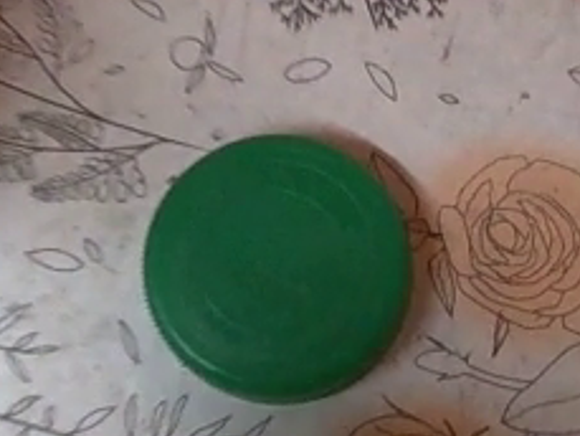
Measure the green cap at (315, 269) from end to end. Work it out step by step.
Real size ≈ 4.0 cm
Edges: (143, 269), (414, 269)
Size in pixels = 414 - 143 = 271 px
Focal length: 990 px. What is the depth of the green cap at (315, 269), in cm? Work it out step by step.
Depth = focal length * real size / size in pixels = 990 * 4.0 / 271 = 14.6 cm
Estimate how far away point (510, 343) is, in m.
0.149
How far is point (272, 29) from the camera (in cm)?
16.2
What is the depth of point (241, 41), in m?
0.162
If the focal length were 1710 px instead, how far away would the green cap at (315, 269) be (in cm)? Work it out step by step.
Depth = focal length * real size / size in pixels = 1710 * 4.0 / 271 = 25.2 cm
